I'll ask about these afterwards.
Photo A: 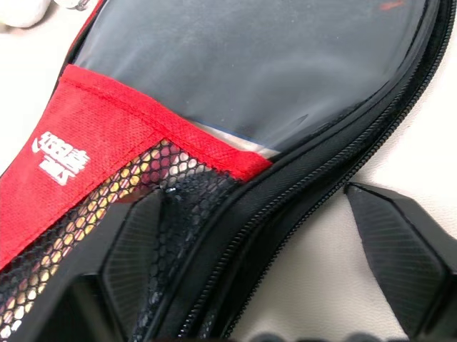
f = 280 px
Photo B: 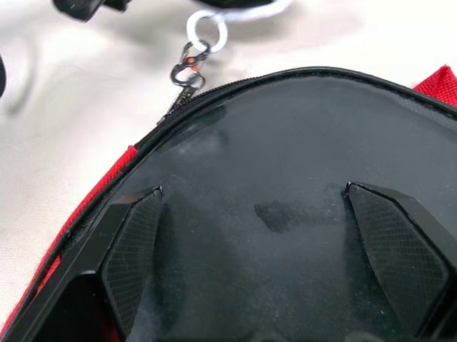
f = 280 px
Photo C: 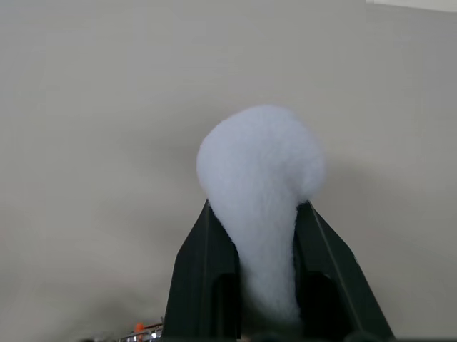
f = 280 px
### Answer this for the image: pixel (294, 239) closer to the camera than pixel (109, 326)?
Yes.

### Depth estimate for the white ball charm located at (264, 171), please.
Approx. 0.064 metres.

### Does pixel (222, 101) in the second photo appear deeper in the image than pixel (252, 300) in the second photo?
Yes.

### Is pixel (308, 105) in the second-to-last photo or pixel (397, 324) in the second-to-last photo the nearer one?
Pixel (397, 324) in the second-to-last photo.

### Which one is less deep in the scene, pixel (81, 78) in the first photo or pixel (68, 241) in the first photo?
Pixel (68, 241) in the first photo.

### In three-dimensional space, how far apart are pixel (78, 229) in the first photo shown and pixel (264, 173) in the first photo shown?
Approx. 0.071 metres.

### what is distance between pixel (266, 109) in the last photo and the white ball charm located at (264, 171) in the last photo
Approx. 0.019 metres.

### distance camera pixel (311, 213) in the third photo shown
Approx. 0.071 metres.

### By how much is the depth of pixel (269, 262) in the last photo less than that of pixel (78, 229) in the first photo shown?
0.043 metres.

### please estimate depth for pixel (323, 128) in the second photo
Approx. 0.115 metres.

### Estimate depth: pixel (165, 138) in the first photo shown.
Approx. 0.111 metres.

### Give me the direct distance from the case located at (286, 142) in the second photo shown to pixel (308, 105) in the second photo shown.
Approx. 0.021 metres.

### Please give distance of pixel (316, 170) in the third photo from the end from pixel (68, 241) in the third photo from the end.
Approx. 0.092 metres.

